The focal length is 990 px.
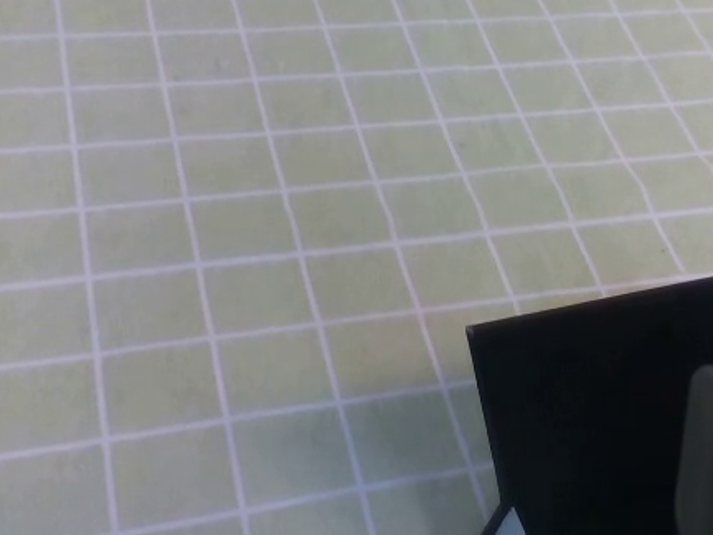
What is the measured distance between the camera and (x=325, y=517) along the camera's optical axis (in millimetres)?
399

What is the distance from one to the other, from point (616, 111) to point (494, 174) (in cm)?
9.3

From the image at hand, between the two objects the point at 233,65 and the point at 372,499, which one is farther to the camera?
the point at 233,65

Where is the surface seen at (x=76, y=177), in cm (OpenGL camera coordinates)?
(-13.5, 4.4, -48.8)

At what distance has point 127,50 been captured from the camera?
1.788ft

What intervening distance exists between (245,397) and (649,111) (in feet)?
0.95

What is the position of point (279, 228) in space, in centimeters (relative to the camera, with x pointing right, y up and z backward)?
(-3.7, 1.9, -48.3)

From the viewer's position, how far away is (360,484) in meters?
0.41

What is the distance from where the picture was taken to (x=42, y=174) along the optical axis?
487 millimetres

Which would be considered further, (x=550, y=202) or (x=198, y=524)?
(x=550, y=202)

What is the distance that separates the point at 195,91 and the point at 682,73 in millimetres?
285

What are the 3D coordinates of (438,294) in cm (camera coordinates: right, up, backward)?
(3.9, -1.3, -47.0)

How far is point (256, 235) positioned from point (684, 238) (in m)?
0.22

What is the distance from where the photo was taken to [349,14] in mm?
586

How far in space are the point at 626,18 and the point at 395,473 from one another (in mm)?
344

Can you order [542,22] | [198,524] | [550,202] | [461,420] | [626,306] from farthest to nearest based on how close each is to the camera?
[542,22] → [550,202] → [461,420] → [198,524] → [626,306]

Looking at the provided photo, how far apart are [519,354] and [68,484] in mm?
183

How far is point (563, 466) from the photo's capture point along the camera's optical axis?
0.35 metres

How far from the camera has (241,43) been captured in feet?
1.83

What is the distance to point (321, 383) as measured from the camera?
1.426 ft

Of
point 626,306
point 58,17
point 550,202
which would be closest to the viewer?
point 626,306

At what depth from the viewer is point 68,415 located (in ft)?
1.36
